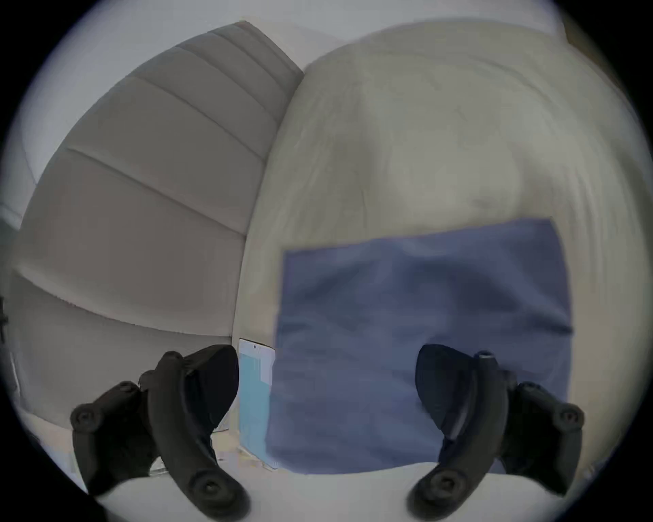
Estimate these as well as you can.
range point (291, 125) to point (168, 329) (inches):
18
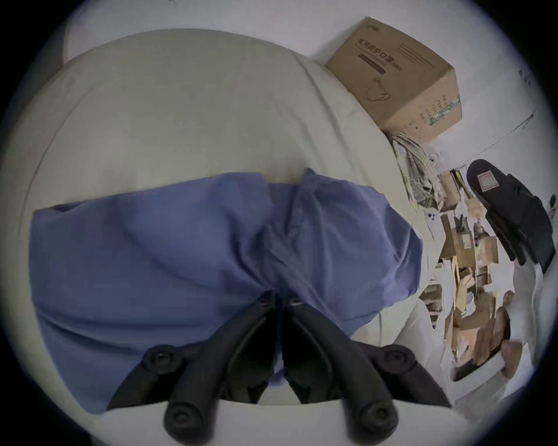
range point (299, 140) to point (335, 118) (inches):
7
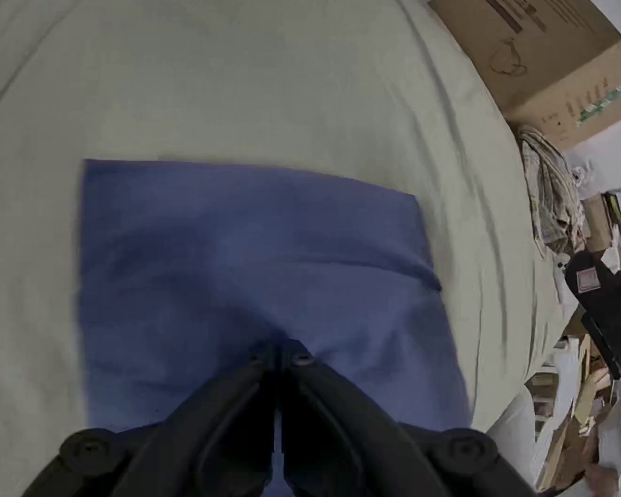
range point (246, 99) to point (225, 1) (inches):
6
